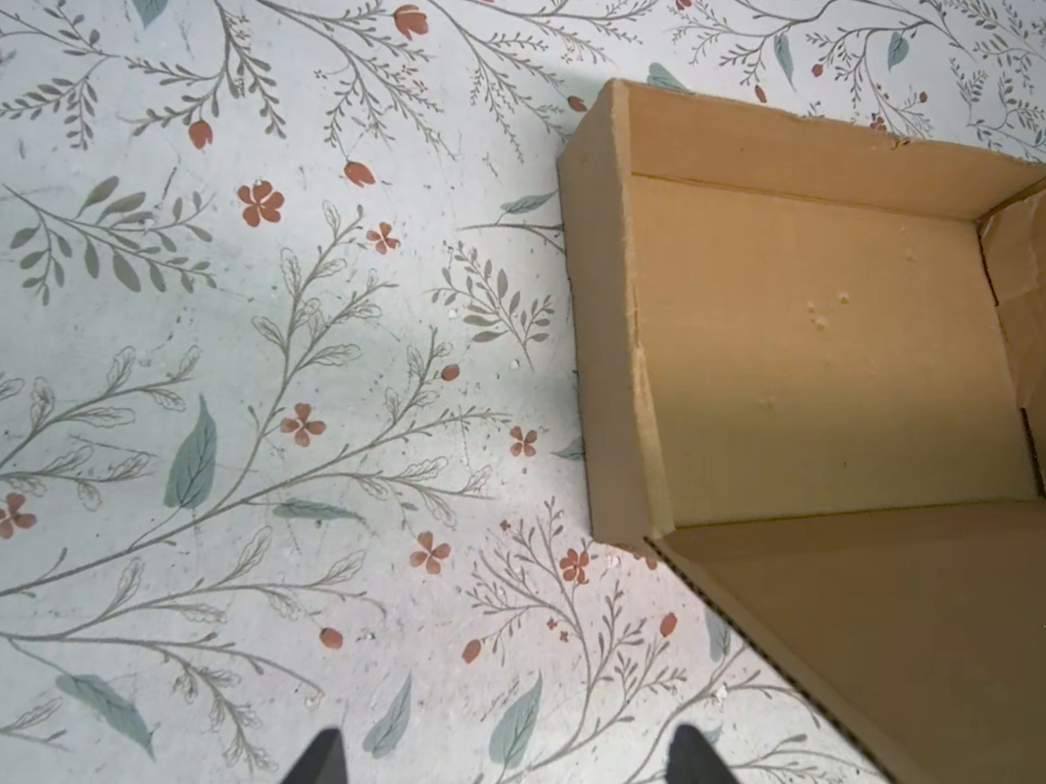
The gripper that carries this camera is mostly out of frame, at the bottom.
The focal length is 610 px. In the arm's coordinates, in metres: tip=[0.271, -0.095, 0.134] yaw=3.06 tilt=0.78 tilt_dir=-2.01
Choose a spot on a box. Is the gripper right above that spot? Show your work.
Box: pixel (826, 346)
Where the gripper would land: (381, 669)
Error right in the image ≈ 0.211 m
Error up in the image ≈ 0.133 m
Image right, in the arm's axes = (cos(yaw), sin(yaw)) = (cos(3.06), sin(3.06)) = (-0.997, 0.082)
Image up, in the arm's axes = (-sin(yaw), cos(yaw)) = (-0.082, -0.997)
Move = error right × image right + error up × image up = 0.211 × (-0.997, 0.082) + 0.133 × (-0.082, -0.997) = (-0.221, -0.115) m
New position = tip + move = (0.271, -0.095) + (-0.221, -0.115) = (0.050, -0.210) m
Length of the move = √((-0.221)² + (-0.115)²) = 0.249 m
Lined up (within 0.02 m)? 0.249 ≥ 0.02, so no
